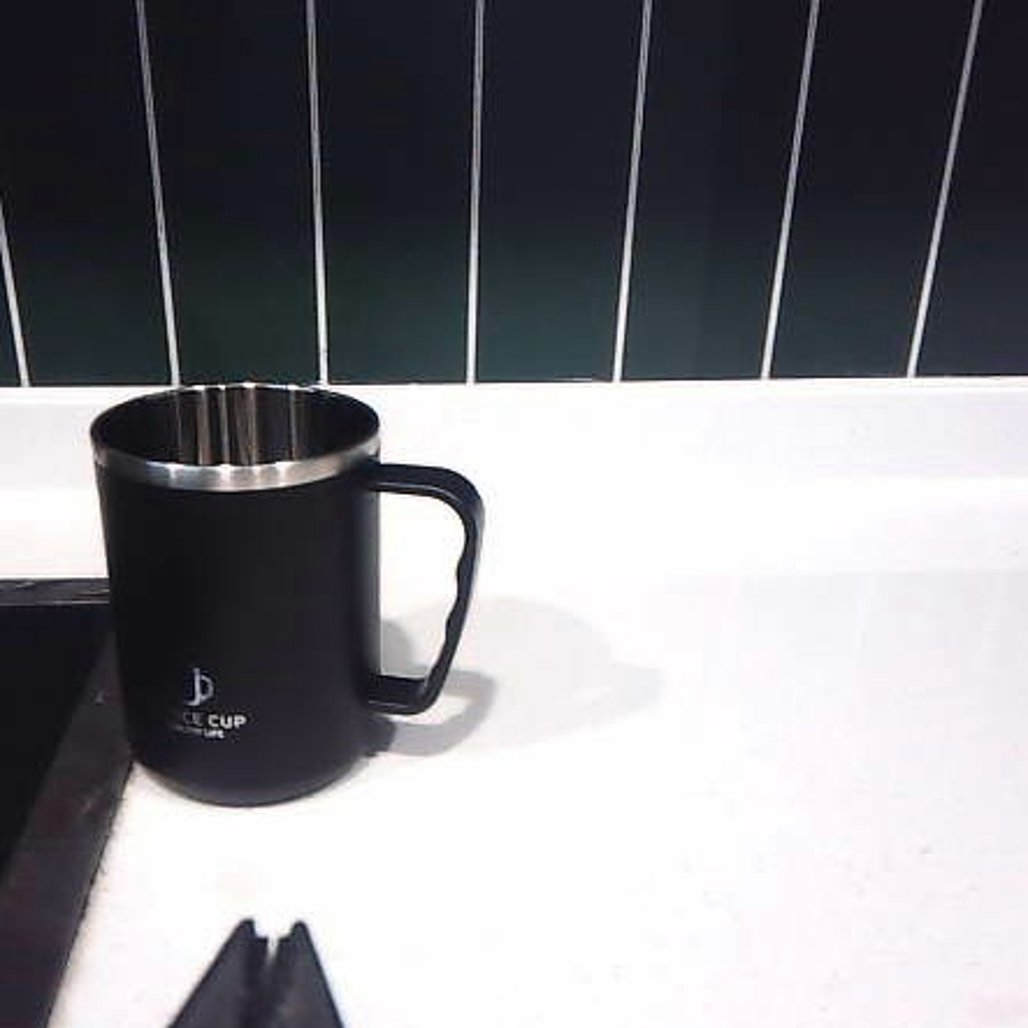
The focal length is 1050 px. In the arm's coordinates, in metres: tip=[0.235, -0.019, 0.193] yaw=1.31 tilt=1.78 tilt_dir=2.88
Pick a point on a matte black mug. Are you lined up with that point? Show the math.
Matte black mug: at (247, 597)
Where the gripper would land if lowered vertically: below the image
Offset right in the image ≈ -0.033 m
Offset up in the image ≈ 0.192 m
Image right, in the arm's axes = (cos(yaw), sin(yaw)) = (cos(1.31), sin(1.31)) = (0.258, 0.966)
Image up, in the arm's axes = (-sin(yaw), cos(yaw)) = (-0.966, 0.258)
Move = offset right × image right + offset up × image up = -0.033 × (0.258, 0.966) + 0.192 × (-0.966, 0.258) = (-0.194, 0.018) m
Target = tip + move = (0.235, -0.019) + (-0.194, 0.018) = (0.041, -0.001) m
Length of the move = √((-0.194)² + 0.018²) = 0.195 m
Lined up (within 0.02 m)? 0.195 ≥ 0.02, so no
